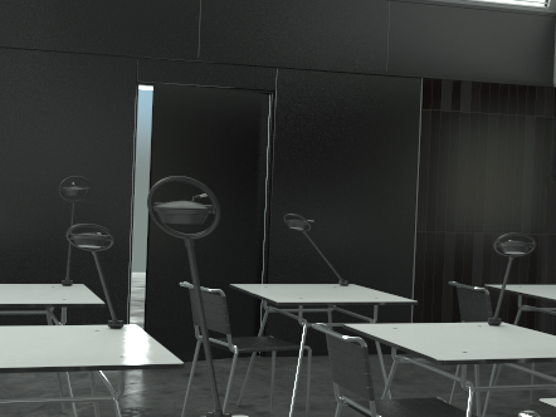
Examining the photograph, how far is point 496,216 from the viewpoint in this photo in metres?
8.08

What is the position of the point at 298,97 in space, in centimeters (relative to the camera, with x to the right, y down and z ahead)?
(14, -76, 764)

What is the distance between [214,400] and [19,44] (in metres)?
5.10

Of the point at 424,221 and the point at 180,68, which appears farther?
the point at 424,221

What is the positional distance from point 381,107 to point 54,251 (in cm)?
244

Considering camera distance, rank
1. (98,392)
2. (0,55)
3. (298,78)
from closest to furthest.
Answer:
1. (98,392)
2. (0,55)
3. (298,78)

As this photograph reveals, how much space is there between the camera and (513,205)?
8.12 metres

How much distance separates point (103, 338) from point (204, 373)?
323 centimetres

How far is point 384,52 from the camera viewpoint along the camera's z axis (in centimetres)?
779

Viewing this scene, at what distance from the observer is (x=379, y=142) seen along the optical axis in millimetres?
7817

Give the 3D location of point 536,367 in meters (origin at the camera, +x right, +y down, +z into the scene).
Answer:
(1.76, 1.08, 7.48)

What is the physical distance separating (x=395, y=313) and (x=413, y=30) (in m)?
2.01

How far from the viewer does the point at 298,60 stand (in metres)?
7.62

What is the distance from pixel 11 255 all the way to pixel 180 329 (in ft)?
3.80

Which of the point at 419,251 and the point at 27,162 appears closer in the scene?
the point at 27,162

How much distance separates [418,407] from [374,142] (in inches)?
159

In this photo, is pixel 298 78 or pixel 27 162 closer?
pixel 27 162

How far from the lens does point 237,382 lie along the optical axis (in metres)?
6.67

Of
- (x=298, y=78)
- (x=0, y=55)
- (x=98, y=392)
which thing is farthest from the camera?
(x=298, y=78)

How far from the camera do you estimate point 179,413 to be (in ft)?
18.8

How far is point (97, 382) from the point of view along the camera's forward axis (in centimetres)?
657

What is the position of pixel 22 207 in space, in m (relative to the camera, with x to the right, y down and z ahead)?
(-1.60, 0.00, 7.14)

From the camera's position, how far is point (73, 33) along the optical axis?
7.19 meters
